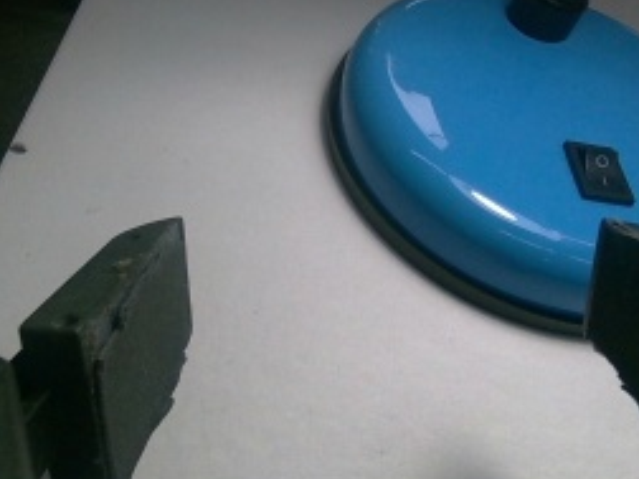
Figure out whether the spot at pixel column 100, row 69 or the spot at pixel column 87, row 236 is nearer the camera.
The spot at pixel column 87, row 236.

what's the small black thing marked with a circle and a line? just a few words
a rocker power switch

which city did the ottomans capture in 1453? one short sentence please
the ottomans captured constantinople in 1453.

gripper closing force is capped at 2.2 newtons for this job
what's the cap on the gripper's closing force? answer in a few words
2.2 newtons

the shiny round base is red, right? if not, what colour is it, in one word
blue

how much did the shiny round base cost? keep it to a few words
can't tell from the photo

